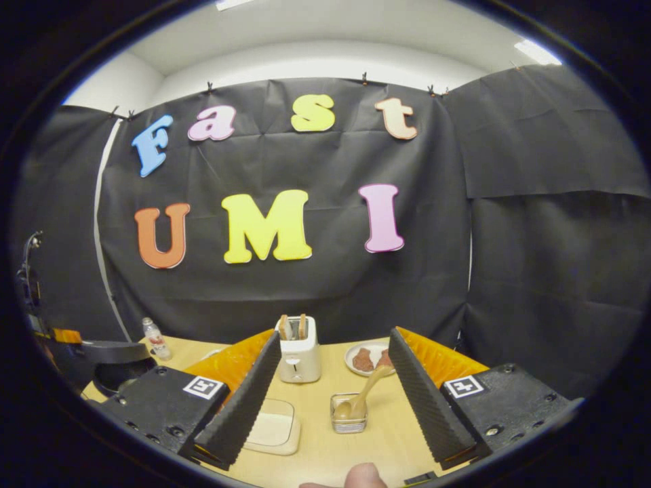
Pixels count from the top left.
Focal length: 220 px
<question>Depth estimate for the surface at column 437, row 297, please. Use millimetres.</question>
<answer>Roughly 886 mm from the viewpoint.</answer>
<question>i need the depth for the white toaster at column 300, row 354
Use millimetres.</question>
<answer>I'd estimate 493 mm.</answer>
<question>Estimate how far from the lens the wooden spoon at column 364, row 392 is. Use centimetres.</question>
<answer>It's about 35.1 cm away.</answer>
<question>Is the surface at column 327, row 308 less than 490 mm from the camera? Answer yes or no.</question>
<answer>No.</answer>
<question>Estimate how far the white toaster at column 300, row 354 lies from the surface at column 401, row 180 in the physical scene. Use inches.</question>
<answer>It comes to 33.8 in.</answer>
